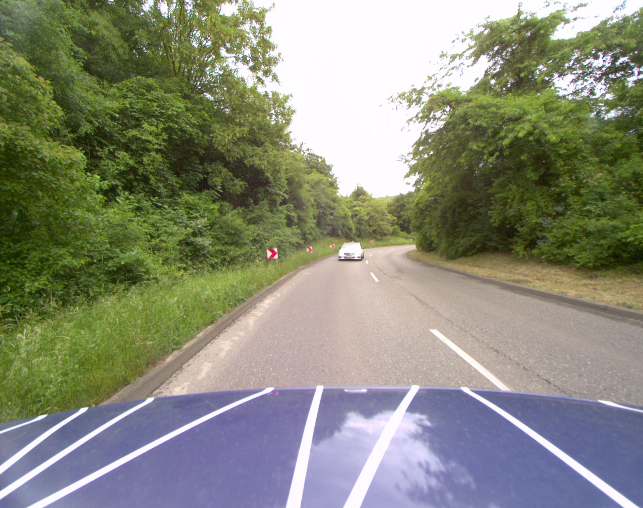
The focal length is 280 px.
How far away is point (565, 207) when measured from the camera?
971 cm

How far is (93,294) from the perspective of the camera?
5.80 m

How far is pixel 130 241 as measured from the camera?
6776 mm

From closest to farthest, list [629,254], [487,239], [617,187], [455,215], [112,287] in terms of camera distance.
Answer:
[112,287] < [629,254] < [617,187] < [487,239] < [455,215]

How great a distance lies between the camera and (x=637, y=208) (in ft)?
23.5

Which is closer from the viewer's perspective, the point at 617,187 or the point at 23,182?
the point at 23,182

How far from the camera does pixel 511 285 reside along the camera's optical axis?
890 cm

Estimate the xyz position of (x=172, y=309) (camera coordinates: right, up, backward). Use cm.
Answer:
(-258, -95, -491)

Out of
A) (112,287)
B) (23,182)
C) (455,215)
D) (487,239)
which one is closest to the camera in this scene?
(23,182)

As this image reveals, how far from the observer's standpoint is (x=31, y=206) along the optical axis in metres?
3.54

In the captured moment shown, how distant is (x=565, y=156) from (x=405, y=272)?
751cm

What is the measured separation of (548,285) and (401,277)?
198 inches

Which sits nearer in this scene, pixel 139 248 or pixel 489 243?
pixel 139 248

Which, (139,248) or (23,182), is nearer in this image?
(23,182)

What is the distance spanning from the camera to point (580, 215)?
29.2 ft

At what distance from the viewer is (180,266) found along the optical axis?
9235mm

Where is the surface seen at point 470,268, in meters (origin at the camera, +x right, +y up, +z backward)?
(7.35, -0.69, -14.02)

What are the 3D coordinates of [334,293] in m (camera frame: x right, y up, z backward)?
(0.44, -1.26, -9.22)

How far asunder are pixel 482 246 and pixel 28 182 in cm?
1768

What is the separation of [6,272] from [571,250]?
1343 cm

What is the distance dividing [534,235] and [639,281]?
12.5ft

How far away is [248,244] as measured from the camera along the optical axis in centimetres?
1236

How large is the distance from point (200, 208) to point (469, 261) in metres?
14.0
